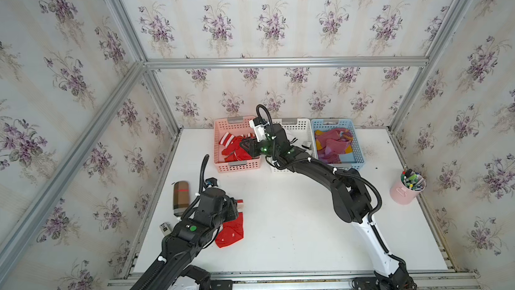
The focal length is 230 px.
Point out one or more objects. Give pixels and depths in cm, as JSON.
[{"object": "pink pen cup", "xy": [404, 191], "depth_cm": 87.7}, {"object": "aluminium base rail", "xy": [278, 288], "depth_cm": 75.6}]
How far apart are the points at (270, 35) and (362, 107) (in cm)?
58.5
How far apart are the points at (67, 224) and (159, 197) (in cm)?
34.5
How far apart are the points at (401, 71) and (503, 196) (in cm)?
61.1
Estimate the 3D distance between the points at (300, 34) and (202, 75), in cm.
46.5
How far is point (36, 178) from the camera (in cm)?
54.6
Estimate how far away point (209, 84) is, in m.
1.06
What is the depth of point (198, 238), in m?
0.55
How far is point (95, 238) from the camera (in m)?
0.71
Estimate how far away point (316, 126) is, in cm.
117.2
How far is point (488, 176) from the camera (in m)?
0.74
